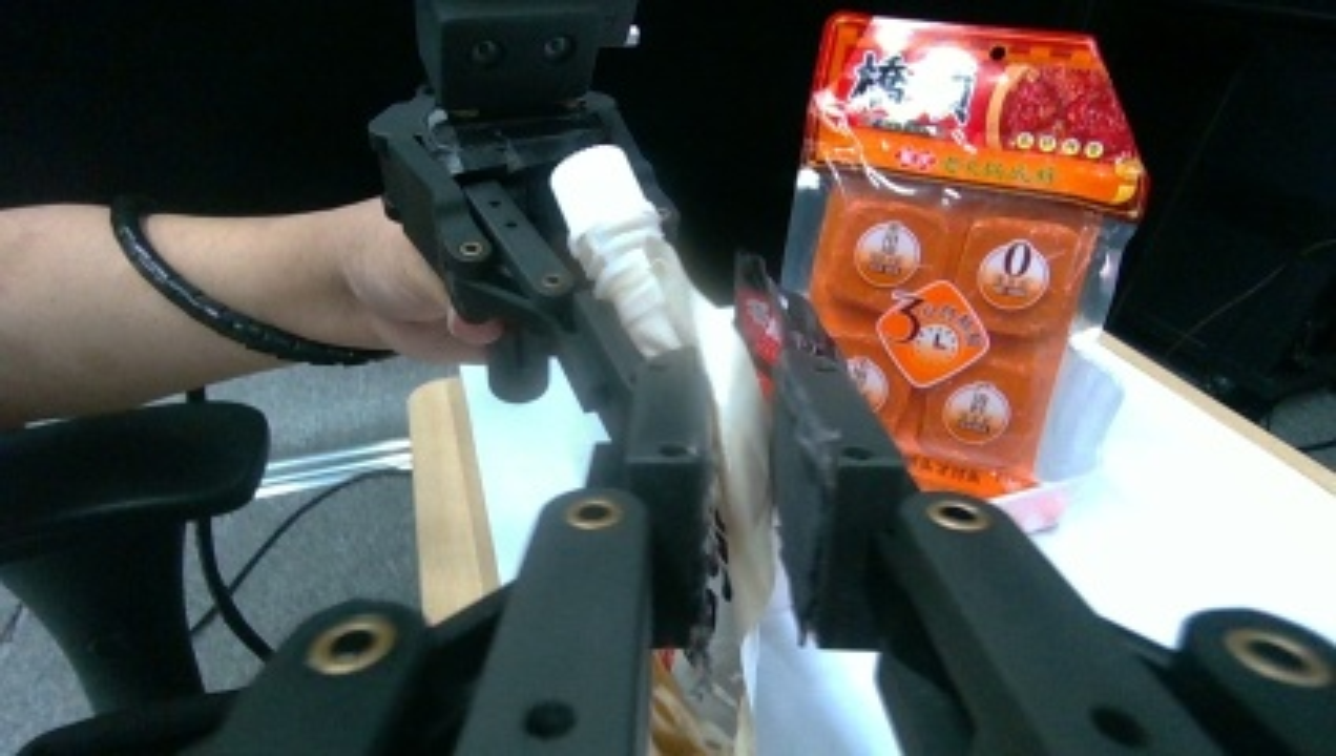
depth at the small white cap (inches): 5.5
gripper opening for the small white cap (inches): 0.6
